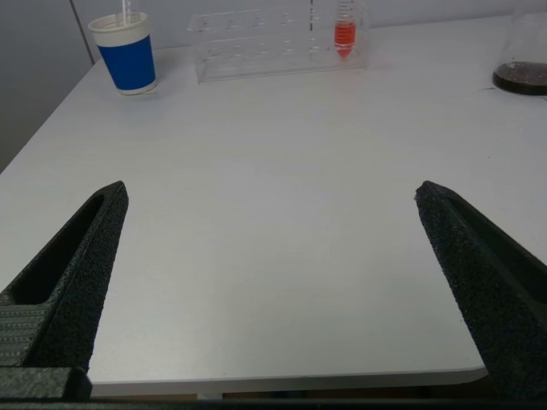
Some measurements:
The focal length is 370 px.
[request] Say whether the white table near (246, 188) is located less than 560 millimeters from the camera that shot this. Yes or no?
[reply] yes
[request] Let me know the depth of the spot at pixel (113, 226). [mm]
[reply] around 104 millimeters
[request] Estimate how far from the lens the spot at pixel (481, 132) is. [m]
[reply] around 0.389 meters
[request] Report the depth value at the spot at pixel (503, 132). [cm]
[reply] around 38.5 centimeters
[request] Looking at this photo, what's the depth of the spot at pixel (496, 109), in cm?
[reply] around 42.1 centimeters
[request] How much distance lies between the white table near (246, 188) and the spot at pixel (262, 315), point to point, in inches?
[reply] around 5.2 inches
